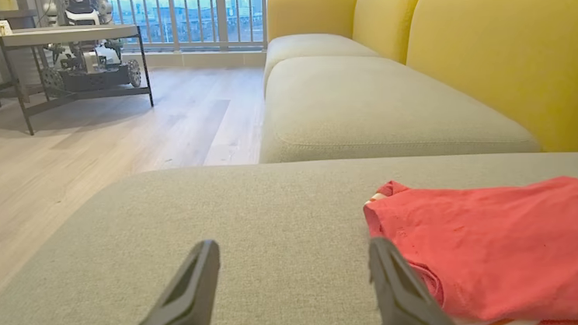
| closer one (the point at (x=538, y=223), the point at (x=388, y=70)) | point at (x=538, y=223) |
| Euclidean the point at (x=388, y=70)–the point at (x=79, y=38) (m) | 1.548 |
| distance from camera to the point at (x=79, y=38) (m) | 1.967 |
